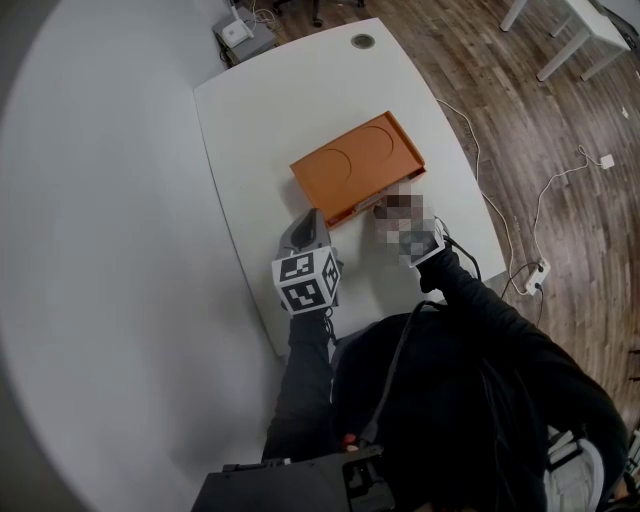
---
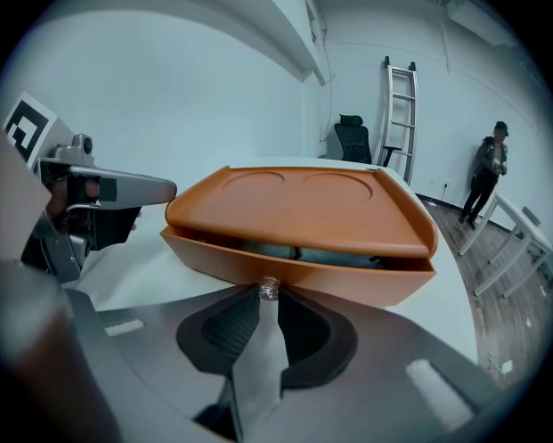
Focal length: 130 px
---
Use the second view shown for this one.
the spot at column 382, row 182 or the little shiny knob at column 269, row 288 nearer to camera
the little shiny knob at column 269, row 288
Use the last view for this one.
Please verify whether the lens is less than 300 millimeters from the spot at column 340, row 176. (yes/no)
yes
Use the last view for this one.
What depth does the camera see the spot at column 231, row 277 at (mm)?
129 millimeters
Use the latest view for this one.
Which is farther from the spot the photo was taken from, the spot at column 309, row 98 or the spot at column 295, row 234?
the spot at column 309, row 98
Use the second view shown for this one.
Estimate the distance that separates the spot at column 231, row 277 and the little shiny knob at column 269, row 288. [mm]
47 millimeters
